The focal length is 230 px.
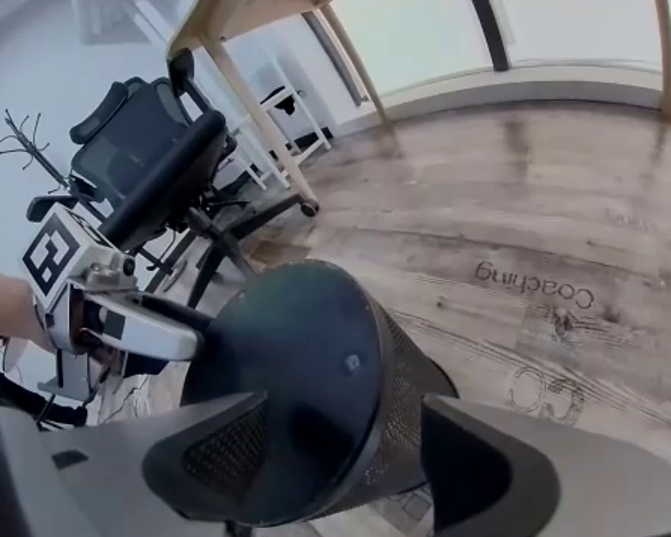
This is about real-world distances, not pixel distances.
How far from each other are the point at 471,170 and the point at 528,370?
52.4cm

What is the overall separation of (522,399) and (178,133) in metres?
1.258

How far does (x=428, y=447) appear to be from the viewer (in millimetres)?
65

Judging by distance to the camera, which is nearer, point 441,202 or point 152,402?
point 441,202

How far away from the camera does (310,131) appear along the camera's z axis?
150.5 centimetres

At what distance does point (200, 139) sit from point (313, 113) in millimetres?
1178

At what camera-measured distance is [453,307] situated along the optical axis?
358mm

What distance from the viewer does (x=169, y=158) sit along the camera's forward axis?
439 mm

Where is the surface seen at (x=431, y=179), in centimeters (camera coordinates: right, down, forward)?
(27.3, -26.0, 61.1)

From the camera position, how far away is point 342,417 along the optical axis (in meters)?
0.082

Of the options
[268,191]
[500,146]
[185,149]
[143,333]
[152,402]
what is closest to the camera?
[143,333]

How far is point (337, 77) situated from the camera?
128.1 cm

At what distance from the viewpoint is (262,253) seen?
2.938ft

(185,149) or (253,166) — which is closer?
(185,149)

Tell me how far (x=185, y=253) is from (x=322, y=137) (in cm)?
140.2

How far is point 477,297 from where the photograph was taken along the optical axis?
34.5 cm

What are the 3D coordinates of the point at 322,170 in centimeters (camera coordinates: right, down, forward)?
(-6.7, -50.0, 112.4)

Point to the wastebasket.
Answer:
[310, 361]
